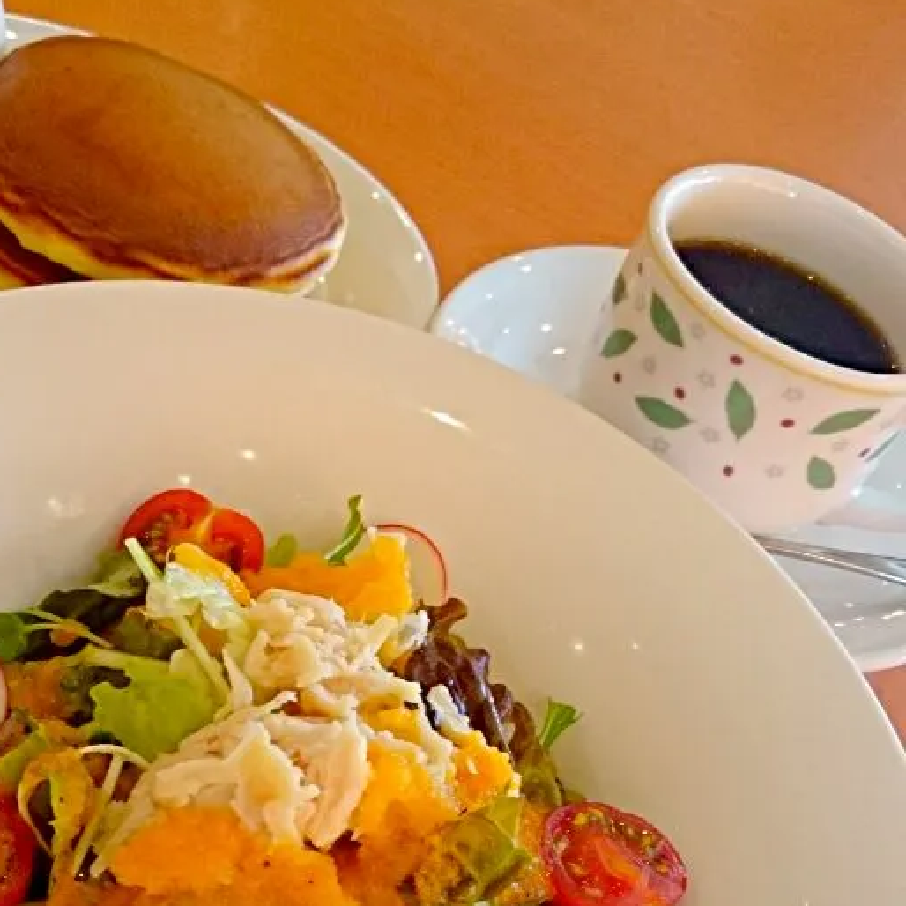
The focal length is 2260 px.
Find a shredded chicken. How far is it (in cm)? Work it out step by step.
Position in the image: (300, 721)
Opposite edges: (111, 846), (425, 626)
Apparent span = √((425 − 111)² + (846 − 626)²) = 383 px
Real span ≈ 6.6 cm
Depth = focal length × real span / apparent span = 2260 × 6.6 / 383 = 38.9 cm
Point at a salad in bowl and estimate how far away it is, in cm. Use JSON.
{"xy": [256, 866], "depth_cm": 37.2}
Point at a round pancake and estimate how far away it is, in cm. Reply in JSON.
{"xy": [138, 166], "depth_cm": 46.6}
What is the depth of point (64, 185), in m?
0.46
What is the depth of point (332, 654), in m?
0.40
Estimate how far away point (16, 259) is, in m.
0.46
